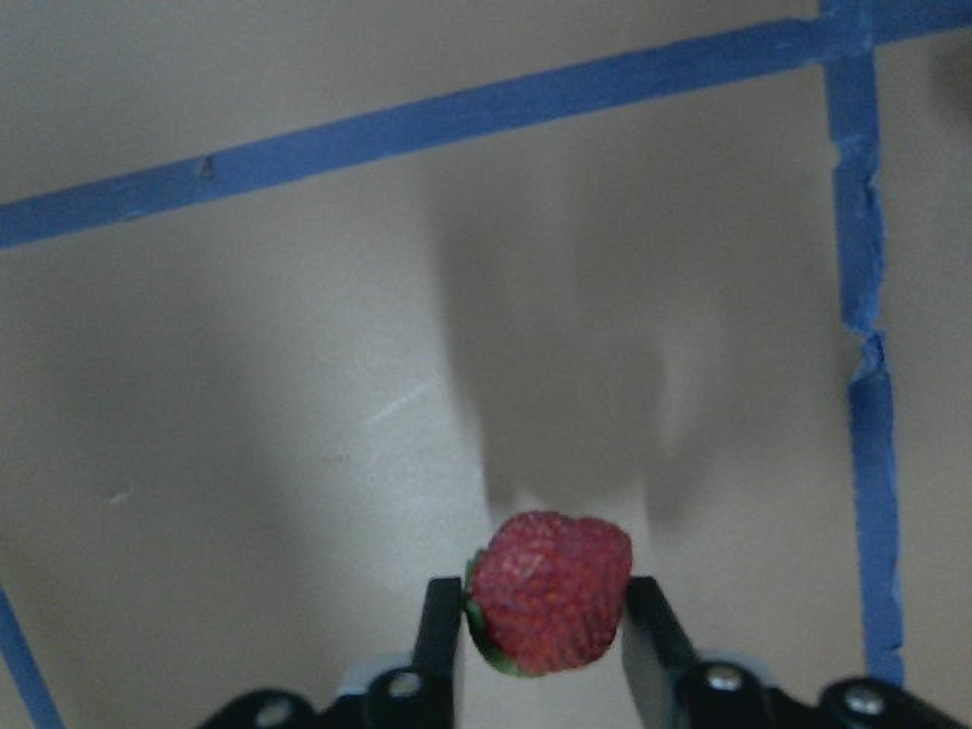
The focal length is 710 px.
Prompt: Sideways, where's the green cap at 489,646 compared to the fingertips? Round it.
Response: 1 centimetre to the left

